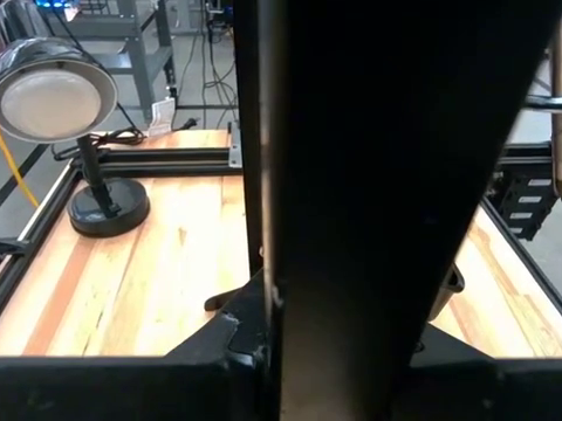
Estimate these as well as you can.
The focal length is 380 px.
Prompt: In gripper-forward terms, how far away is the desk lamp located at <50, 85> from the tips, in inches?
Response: I'd say 12.8 in.

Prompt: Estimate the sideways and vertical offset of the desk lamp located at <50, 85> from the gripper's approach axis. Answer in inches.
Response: The alignment correction needed for the desk lamp located at <50, 85> in gripper coordinates is 9.8 in to the left and 1.9 in up.

